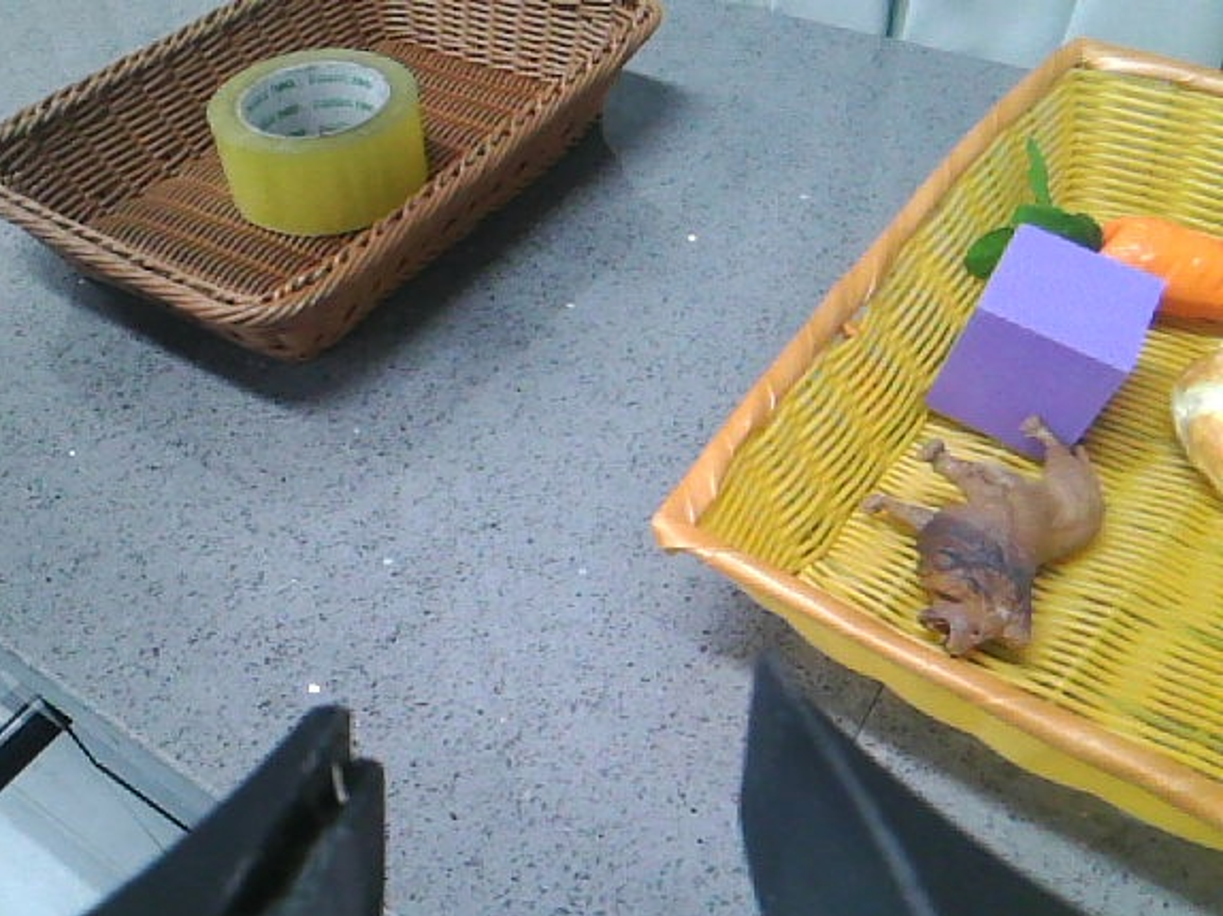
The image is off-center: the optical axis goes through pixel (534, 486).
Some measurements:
Measured from the camera, what are the coordinates of the carrot along x right, y down, z forward? Please use cm.

[27.1, -10.4, 45.8]

